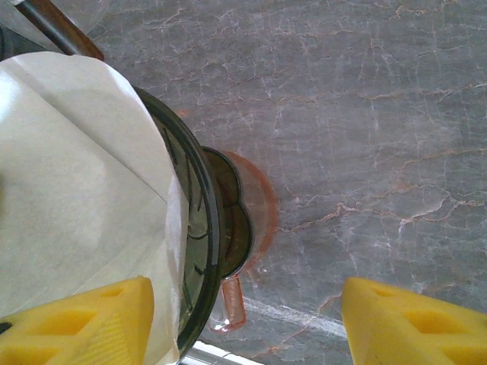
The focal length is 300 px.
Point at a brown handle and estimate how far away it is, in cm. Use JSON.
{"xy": [41, 13], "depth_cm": 20.8}
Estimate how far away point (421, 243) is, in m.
0.223
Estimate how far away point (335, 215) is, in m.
0.237
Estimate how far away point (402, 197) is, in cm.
22.7
